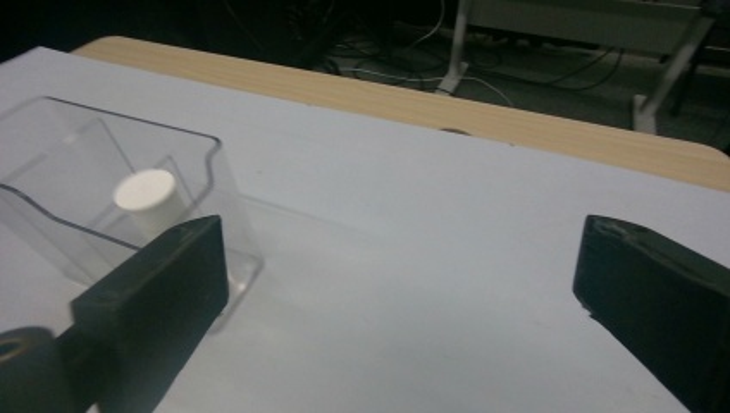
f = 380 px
[request] Find the real distance, not the image one, between pixel (415, 184) and pixel (384, 327).
[reply] My estimate is 121 mm.
[request] Pixel (415, 184) and pixel (565, 343): which is further from the camera?
[reply] Looks like pixel (415, 184).
[request] For this image, determine the depth of pixel (641, 40).
[reply] It's roughly 1293 mm from the lens.
[request] Quick one: depth of pixel (384, 327)?
[reply] Its depth is about 219 mm.
